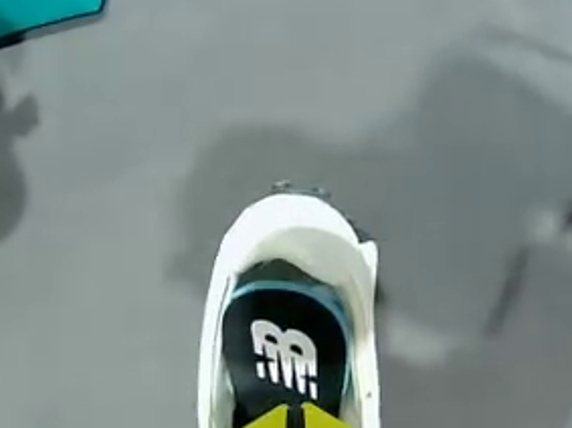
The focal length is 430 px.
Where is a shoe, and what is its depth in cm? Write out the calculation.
Location: (290, 313)
Endpoints: (203, 321), (372, 321)
Size in pixels = 372 - 203 = 169 px
Real size: about 7.6 cm
Depth = focal length * real size / size in pixels = 430 * 7.6 / 169 = 19.3 cm
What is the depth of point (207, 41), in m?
0.28
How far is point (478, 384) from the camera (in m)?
0.27
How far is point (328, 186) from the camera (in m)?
0.27
